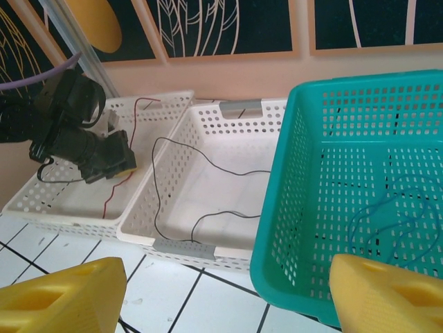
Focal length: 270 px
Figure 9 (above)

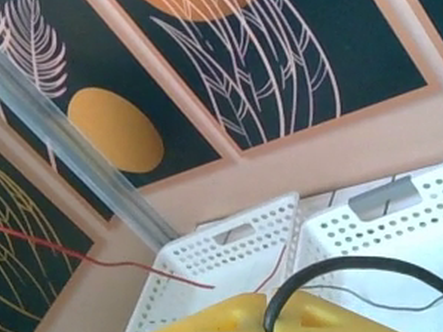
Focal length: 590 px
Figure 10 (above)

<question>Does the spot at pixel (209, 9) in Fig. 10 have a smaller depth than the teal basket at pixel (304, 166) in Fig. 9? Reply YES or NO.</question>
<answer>NO</answer>
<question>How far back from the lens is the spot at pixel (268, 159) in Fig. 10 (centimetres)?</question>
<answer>87.7</answer>
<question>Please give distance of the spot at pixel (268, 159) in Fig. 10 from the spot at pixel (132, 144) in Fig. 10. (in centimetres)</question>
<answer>23.9</answer>
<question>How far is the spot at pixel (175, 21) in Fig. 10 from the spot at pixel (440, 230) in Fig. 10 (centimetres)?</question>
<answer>41.8</answer>
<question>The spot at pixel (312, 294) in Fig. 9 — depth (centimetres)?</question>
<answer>31.7</answer>
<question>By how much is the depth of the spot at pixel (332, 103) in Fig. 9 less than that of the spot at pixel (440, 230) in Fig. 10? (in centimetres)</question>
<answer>21.1</answer>
